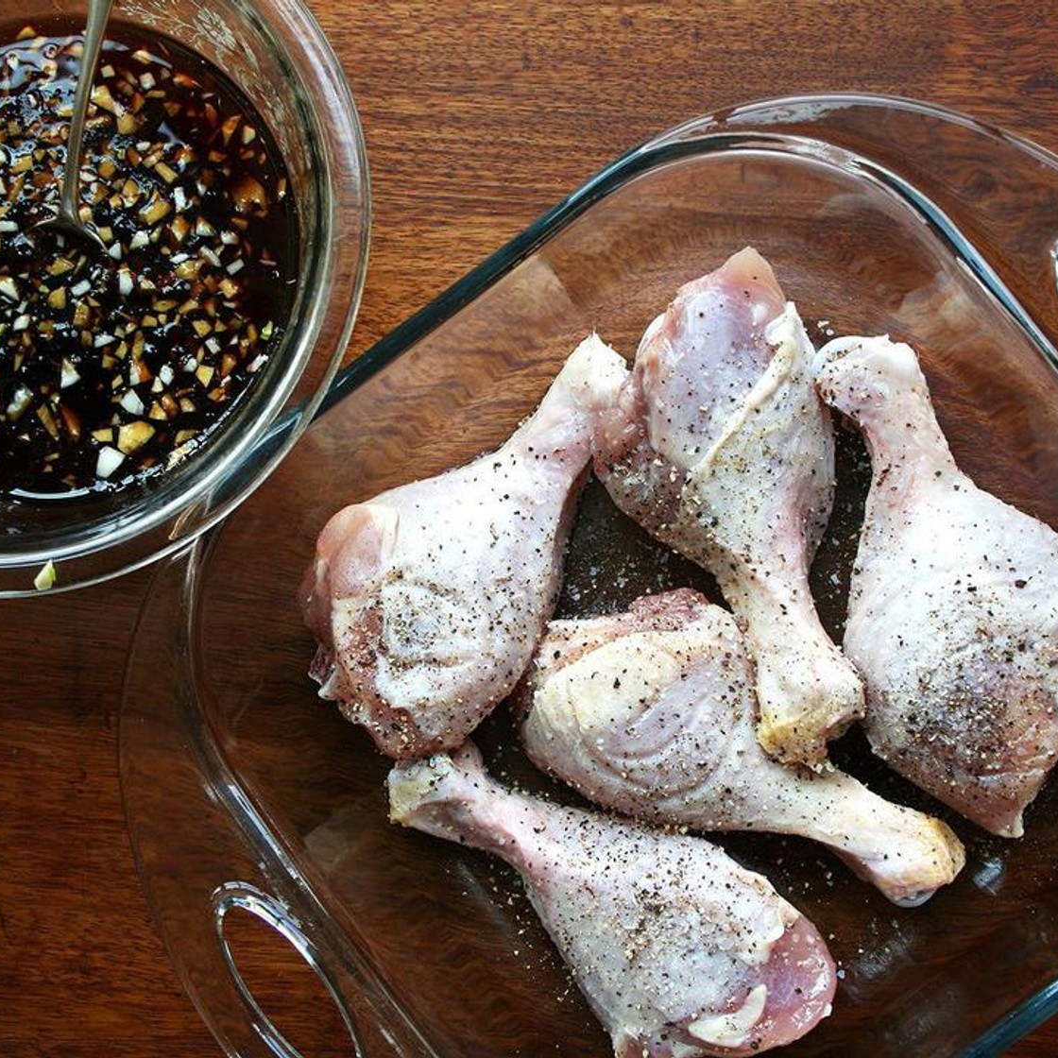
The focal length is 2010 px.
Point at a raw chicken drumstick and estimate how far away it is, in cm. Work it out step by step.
Pixel: (742, 485)
Endpoints: (693, 281), (813, 764)
Size in pixels = sqrt((813 - 693)**2 + (764 - 281)**2) = 498 px
Real size ~ 12.8 cm
Distance = focal length * real size / size in pixels = 2010 * 12.8 / 498 = 51.7 cm
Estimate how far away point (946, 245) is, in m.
0.533
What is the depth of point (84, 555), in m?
0.497
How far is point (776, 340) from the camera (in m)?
0.514
